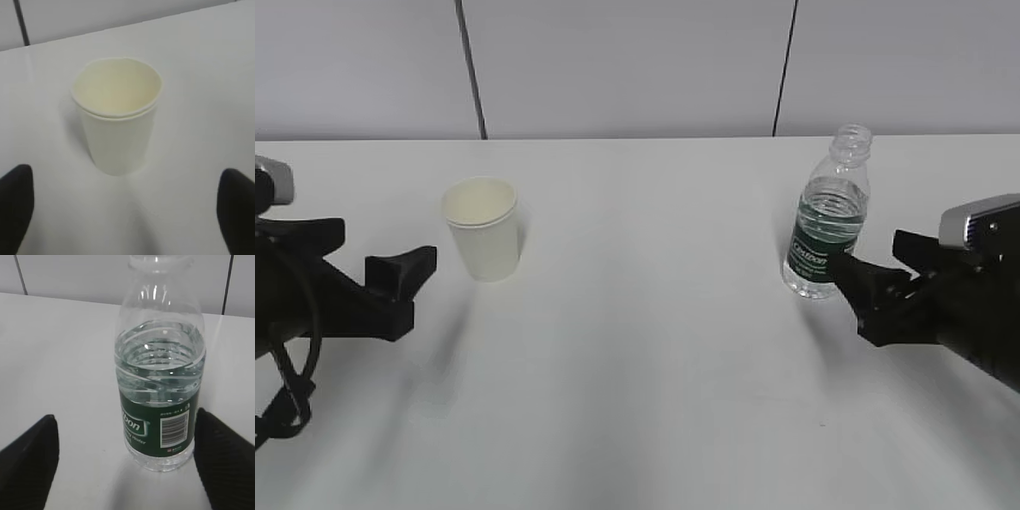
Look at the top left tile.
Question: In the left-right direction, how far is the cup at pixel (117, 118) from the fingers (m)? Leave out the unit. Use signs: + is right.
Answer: -0.007

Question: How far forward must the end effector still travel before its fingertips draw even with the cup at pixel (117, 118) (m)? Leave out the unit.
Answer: 0.087

